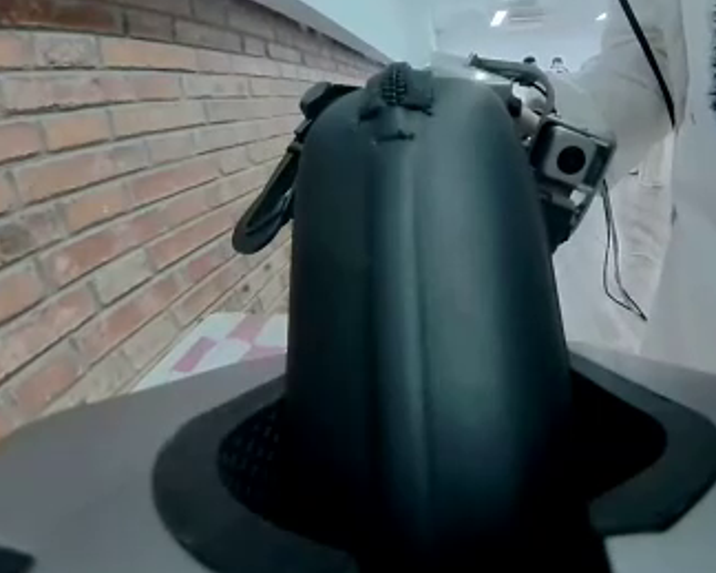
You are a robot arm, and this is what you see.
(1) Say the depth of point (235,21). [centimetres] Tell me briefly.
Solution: About 69.4 cm.
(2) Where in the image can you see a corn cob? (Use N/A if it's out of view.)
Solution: N/A
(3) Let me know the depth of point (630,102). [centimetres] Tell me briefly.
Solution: Roughly 18.3 cm from the viewpoint.
